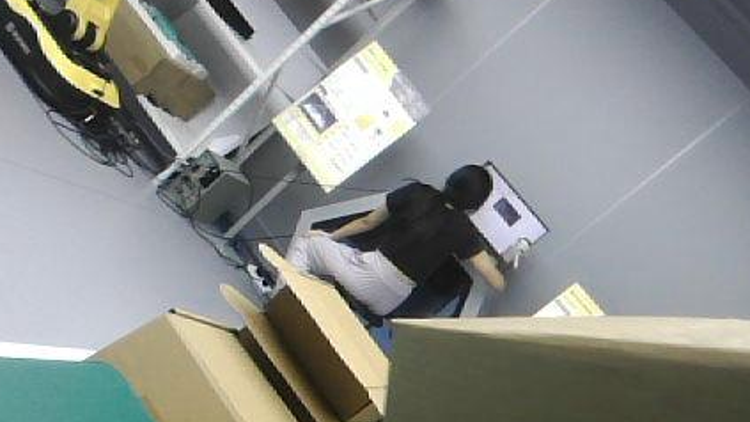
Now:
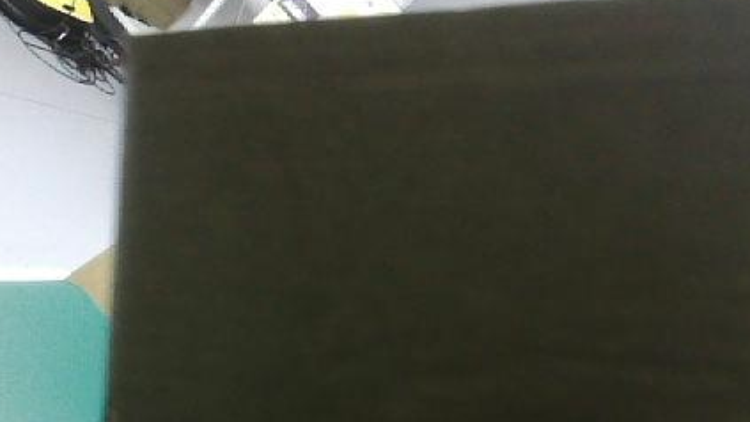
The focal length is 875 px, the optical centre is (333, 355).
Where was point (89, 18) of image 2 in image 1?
[116, 104]
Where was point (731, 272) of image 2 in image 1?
out of view
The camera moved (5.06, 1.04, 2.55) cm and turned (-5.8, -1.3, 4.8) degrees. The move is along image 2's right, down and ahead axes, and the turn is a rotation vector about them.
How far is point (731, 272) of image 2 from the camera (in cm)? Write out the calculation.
Match in image 1: out of view, so can't triangulate
Depth ≈ 9.9 cm
